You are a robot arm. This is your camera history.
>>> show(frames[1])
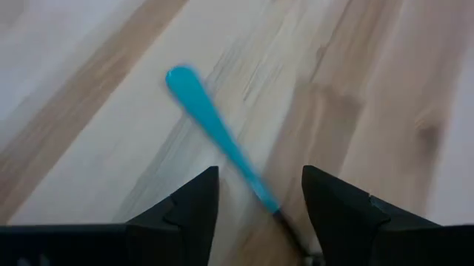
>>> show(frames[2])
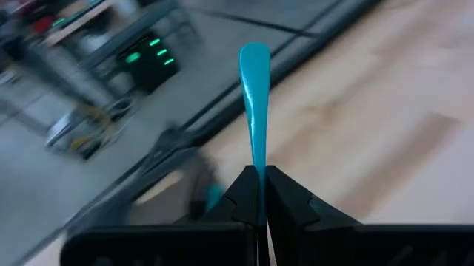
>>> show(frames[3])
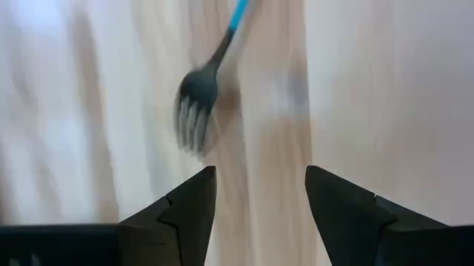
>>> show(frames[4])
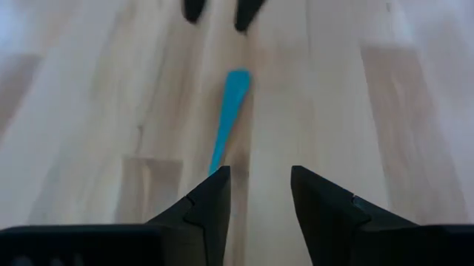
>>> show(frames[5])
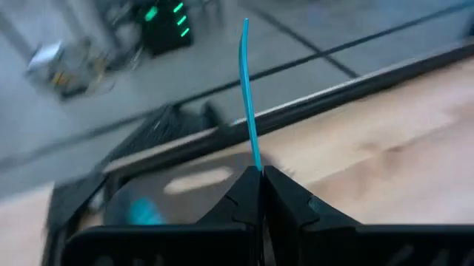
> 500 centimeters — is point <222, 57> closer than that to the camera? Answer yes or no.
yes
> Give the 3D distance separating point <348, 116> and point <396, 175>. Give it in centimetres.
about 10.9 centimeters
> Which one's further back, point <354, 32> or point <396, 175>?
point <354, 32>
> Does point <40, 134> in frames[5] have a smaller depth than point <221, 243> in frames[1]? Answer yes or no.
no
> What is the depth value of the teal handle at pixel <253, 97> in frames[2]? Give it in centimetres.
about 10.4 centimeters
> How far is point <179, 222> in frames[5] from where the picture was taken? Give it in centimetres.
about 26.4 centimeters
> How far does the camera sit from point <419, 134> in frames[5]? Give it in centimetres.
about 31.0 centimeters
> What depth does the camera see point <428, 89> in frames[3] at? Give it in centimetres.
about 11.6 centimeters
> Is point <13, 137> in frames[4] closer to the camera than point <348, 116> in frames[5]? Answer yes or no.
yes
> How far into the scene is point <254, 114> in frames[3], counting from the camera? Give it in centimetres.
about 15.5 centimeters
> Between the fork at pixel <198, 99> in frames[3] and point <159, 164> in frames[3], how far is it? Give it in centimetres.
about 7.0 centimeters
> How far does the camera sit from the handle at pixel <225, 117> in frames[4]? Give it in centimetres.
about 17.4 centimeters
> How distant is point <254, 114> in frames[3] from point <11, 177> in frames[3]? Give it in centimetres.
about 34.7 centimeters
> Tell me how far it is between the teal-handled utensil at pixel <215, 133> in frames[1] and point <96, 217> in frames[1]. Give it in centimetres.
about 7.1 centimeters
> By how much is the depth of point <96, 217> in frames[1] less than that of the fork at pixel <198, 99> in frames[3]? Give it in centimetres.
4.8 centimeters
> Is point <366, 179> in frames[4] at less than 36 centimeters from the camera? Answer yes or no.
yes
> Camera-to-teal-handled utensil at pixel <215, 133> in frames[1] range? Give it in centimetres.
about 12.8 centimeters
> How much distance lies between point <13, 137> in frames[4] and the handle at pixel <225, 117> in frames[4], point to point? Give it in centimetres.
about 15.0 centimeters
